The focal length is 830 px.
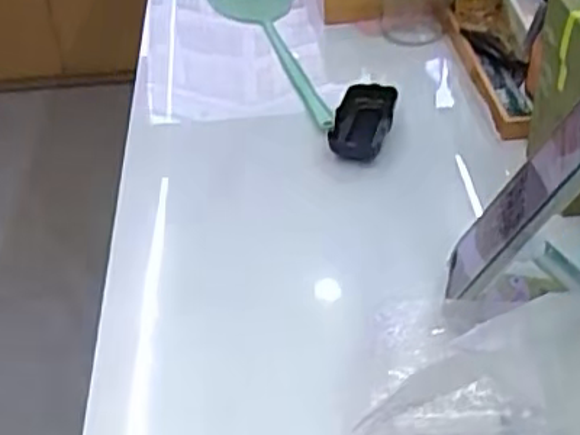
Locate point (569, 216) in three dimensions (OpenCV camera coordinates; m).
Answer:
(0.235, -0.001, 0.691)

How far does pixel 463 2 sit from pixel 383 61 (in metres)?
0.127

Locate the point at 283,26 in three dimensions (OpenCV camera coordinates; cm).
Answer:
(-0.8, -24.9, 108.7)

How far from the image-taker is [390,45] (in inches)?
38.48

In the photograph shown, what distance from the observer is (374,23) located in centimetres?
96.2

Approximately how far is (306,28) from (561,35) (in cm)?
49.7

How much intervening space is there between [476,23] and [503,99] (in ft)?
0.491

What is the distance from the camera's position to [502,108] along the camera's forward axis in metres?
0.849

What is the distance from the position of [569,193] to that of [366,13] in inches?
20.48

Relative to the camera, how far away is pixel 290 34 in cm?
109.2

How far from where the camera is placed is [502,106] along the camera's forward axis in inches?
33.44

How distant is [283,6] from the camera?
3.419 ft

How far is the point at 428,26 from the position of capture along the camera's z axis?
0.946 metres

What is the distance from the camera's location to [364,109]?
2.689 ft

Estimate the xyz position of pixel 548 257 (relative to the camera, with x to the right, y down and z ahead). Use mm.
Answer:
(181, 28, 573)

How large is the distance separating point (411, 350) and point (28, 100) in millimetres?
1726

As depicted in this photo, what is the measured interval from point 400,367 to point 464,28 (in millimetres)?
504

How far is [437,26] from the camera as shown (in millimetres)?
943
